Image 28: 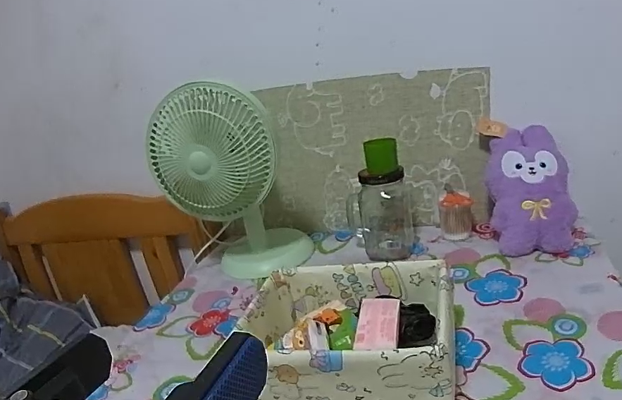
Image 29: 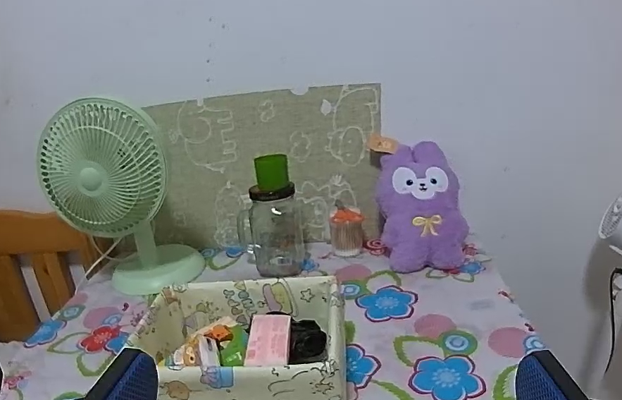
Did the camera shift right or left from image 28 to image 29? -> Right.
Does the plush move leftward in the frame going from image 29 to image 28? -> No.
